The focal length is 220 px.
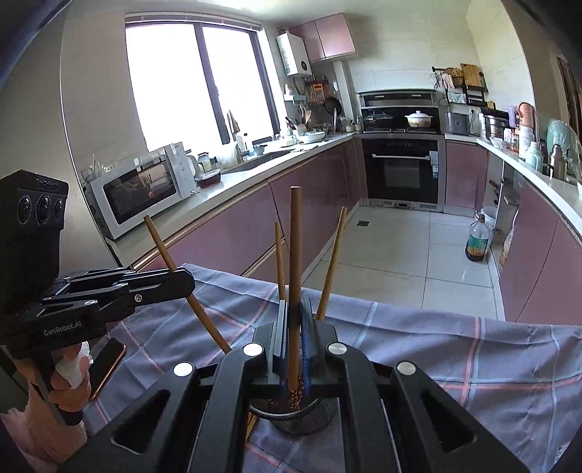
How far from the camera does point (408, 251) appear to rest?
5.087 feet

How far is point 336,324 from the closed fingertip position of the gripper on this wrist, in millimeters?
199

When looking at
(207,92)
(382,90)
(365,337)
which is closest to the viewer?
(365,337)

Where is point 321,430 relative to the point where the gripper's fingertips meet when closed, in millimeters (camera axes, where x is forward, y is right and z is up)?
(55, 30, -158)

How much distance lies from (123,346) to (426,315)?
53.9cm

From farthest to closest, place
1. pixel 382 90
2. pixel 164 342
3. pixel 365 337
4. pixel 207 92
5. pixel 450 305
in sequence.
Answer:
1. pixel 382 90
2. pixel 207 92
3. pixel 450 305
4. pixel 164 342
5. pixel 365 337

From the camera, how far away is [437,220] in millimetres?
1808

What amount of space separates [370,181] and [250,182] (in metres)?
1.642

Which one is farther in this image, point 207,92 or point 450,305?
point 207,92

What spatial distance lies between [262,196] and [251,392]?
1.016m

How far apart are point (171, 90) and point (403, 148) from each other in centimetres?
201.9

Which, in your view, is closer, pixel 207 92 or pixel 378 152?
pixel 207 92

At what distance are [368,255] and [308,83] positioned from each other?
6.953 ft

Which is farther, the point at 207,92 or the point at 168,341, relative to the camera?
the point at 207,92

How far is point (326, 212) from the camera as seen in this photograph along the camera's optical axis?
65.59 inches

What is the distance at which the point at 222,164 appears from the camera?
1.409 meters

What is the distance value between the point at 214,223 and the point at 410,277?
4.024 feet

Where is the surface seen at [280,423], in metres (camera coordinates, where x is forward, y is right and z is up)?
(0.179, -0.013, -0.176)

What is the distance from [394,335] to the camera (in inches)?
10.24

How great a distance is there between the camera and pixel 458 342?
21.0 cm

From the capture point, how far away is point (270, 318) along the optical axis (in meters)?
0.346

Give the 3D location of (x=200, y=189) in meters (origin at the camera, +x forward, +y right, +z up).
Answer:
(1.004, -0.455, 0.310)

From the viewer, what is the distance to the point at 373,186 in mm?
2184

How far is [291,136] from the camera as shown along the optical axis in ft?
6.122

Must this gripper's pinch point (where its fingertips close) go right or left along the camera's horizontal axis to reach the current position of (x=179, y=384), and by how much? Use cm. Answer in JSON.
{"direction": "left", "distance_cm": 3.6}

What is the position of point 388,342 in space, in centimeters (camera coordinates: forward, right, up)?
(25.5, 12.5, -11.8)

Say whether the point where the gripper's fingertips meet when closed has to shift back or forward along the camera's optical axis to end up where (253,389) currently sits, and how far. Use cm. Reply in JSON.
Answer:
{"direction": "back", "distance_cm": 6.7}
